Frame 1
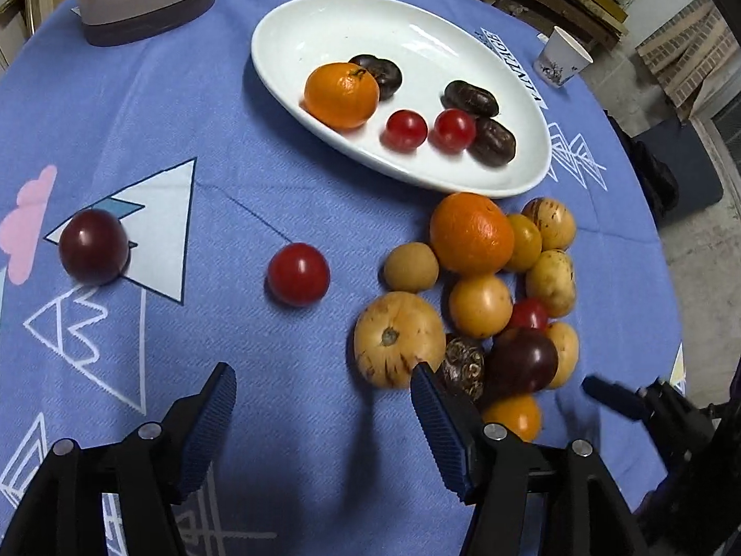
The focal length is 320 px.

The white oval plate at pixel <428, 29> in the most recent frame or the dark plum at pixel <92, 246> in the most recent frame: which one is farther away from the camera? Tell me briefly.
Looks like the white oval plate.
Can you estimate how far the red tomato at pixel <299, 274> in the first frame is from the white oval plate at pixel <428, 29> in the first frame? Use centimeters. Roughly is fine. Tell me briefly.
Around 31 cm, point to point.
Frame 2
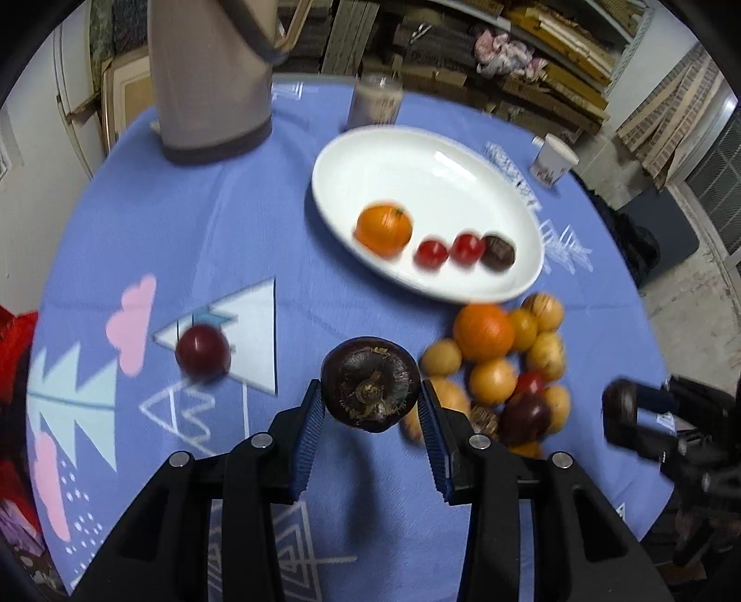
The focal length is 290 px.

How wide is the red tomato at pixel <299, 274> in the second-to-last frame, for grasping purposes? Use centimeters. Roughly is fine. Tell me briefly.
3 cm or so.
